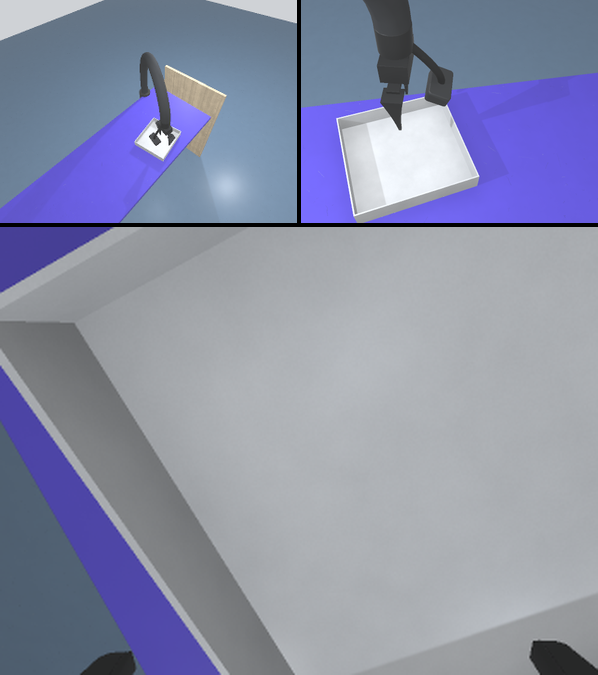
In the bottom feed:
[INFO] distance from point (465,248) to the tray located at (428,451) (millimeters): 62
[INFO] closer to viewer point (36,595) vs the tray located at (428,451): tray located at (428,451)
[INFO] depth at point (255,450) (millimeters): 144
[INFO] point (274,329) depth from viewpoint (millimeters): 132
[INFO] range point (575,227) to point (255,450) (millimeters): 117
[INFO] point (575,227) distance from lens (millimeters): 118
